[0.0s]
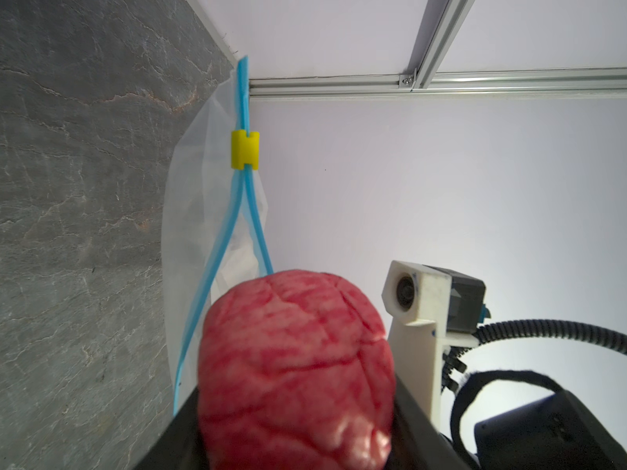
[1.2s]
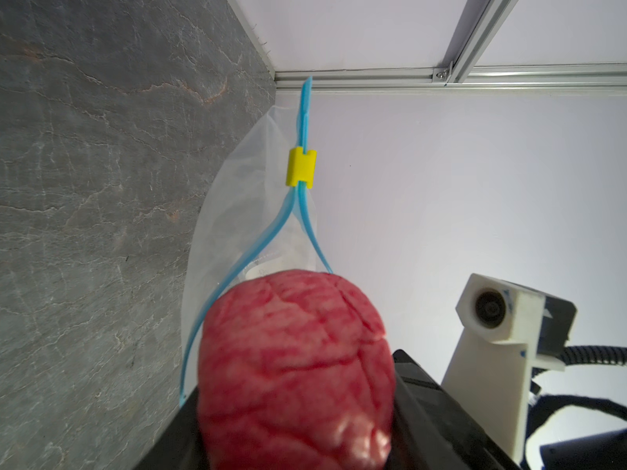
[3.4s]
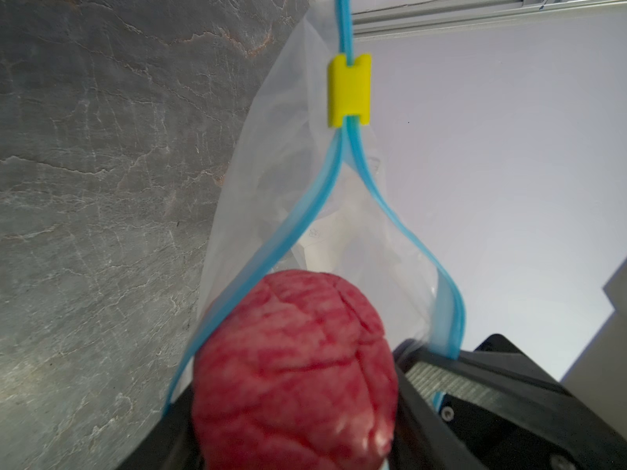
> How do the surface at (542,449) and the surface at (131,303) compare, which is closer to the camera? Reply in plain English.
That's the surface at (542,449).
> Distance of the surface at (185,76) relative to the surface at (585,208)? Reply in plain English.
It comes to 26.6 inches.
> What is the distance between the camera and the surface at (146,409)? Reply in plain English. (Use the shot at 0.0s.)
It's about 13.6 inches away.
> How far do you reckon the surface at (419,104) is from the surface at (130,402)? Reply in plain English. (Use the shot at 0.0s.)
That's roughly 29.2 inches.
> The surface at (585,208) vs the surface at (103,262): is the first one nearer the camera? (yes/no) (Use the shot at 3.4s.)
no
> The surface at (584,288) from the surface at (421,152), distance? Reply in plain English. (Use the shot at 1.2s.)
About 16.5 inches apart.
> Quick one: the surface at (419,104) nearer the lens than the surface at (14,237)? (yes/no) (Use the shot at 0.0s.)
no
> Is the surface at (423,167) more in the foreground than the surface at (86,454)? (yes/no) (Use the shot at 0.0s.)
no
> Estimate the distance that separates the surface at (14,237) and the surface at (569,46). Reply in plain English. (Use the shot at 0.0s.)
About 32.0 inches, straight-line.
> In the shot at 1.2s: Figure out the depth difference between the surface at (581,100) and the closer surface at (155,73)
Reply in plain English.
Roughly 11.9 inches.
